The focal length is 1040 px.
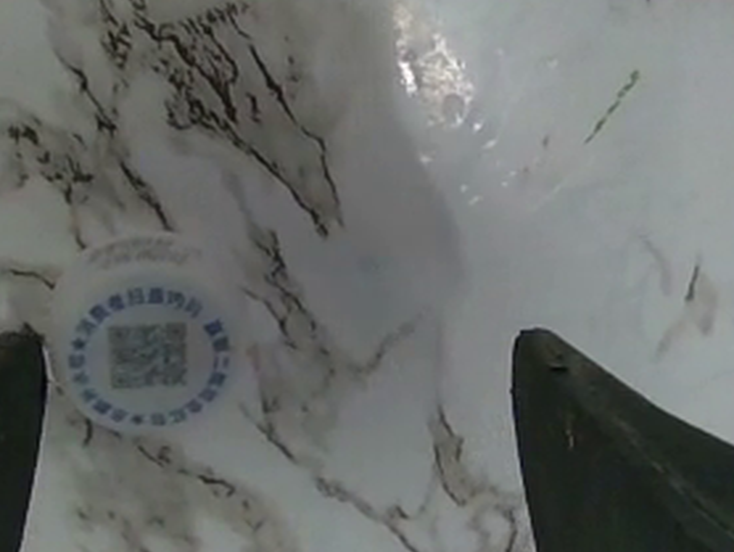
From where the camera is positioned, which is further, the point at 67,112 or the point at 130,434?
the point at 130,434

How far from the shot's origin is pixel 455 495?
0.628 ft

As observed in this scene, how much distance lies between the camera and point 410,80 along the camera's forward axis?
156 millimetres

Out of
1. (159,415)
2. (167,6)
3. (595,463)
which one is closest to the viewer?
(595,463)

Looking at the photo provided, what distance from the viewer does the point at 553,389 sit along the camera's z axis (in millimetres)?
124

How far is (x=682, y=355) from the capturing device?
18.8cm

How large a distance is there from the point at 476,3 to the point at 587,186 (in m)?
0.04

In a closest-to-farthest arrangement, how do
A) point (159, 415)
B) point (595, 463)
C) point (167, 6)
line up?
1. point (595, 463)
2. point (167, 6)
3. point (159, 415)

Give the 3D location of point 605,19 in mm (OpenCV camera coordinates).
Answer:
(36, -39, 158)

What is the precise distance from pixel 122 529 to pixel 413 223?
2.91 inches

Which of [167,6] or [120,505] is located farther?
[120,505]

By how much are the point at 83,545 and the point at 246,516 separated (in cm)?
2.9

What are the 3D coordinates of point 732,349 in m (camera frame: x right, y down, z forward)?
(0.065, 0.013, 0.189)

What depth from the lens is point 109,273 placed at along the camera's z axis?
160 mm

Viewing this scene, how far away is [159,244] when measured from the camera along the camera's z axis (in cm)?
16.0

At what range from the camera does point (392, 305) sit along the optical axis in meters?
0.17

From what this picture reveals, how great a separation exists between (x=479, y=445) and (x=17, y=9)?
0.11 metres

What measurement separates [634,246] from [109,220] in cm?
8.6

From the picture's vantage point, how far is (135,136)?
151 mm

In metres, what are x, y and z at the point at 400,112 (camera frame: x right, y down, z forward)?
(0.005, -0.025, 0.158)

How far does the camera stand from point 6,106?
0.479 feet

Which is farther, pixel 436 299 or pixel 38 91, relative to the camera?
pixel 436 299

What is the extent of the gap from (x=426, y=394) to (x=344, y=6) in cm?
6.9
